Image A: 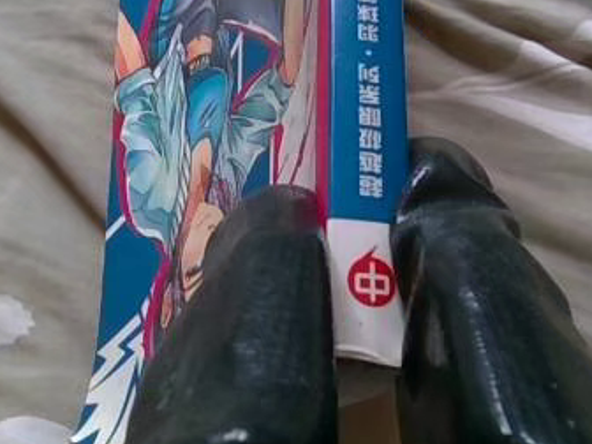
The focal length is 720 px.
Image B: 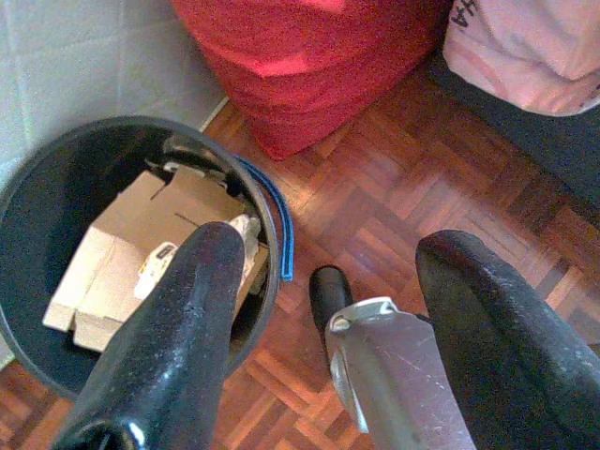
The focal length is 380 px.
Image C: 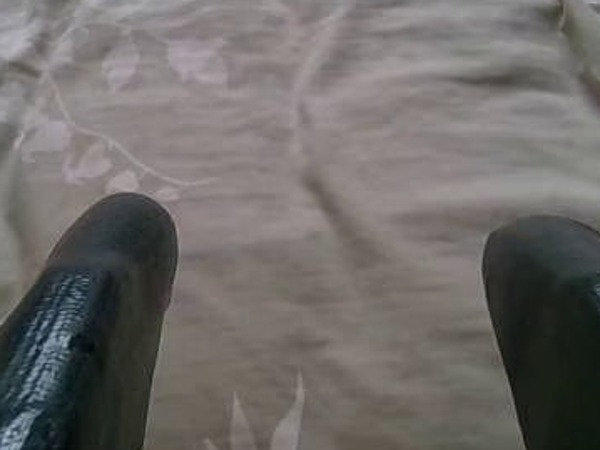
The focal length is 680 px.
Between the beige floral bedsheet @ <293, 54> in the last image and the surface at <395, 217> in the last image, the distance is 112 mm.
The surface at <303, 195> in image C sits 307 mm from the camera.
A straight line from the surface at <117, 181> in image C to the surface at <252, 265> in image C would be 80 mm long.
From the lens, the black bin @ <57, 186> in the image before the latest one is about 409 mm away.
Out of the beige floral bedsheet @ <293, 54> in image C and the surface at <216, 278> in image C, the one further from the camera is the beige floral bedsheet @ <293, 54> in image C.
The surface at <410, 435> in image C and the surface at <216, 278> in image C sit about 100 mm from each other.
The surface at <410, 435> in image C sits 256 mm from the camera.
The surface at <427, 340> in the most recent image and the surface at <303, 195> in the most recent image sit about 86 mm from each other.
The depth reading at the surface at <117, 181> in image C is 315 mm.
